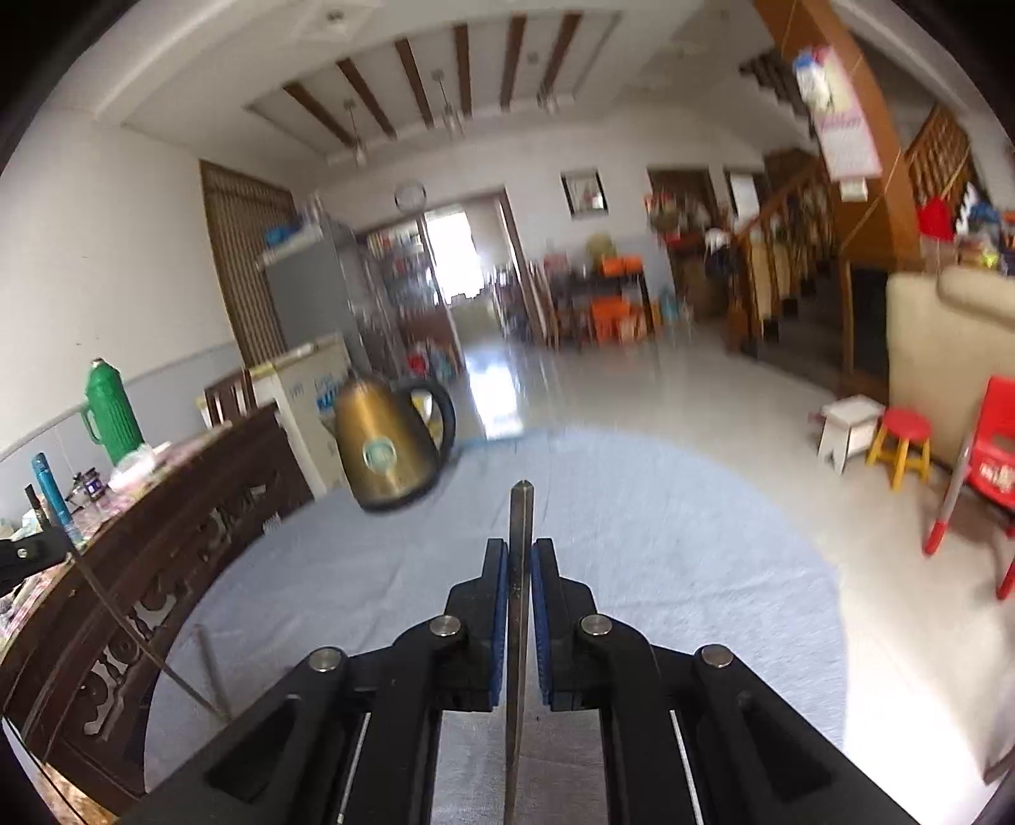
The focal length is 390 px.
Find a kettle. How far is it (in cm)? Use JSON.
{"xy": [389, 454], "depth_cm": 64.3}
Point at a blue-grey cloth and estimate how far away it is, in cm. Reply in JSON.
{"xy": [682, 551], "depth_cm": 39.9}
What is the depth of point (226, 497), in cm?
66.9
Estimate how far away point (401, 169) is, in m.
3.700
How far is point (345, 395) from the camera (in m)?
0.629
